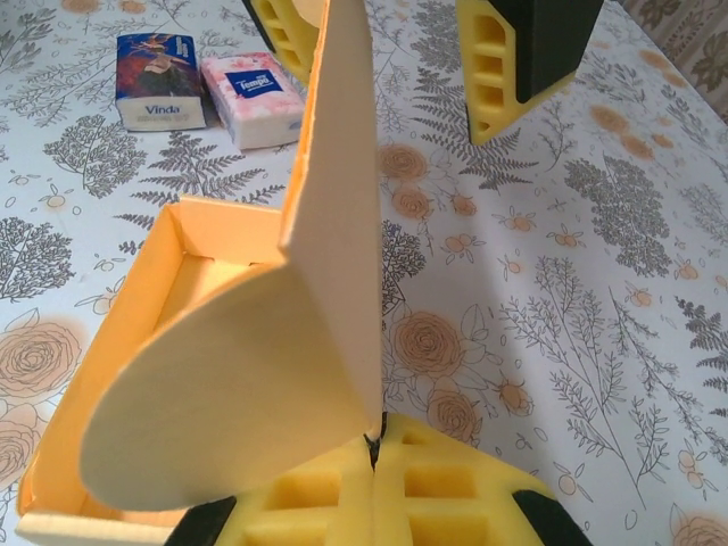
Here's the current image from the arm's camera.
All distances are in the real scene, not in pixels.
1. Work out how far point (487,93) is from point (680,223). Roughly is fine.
29 cm
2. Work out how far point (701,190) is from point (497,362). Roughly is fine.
29 cm
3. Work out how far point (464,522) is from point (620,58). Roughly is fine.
60 cm
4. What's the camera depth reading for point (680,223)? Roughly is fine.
36 cm
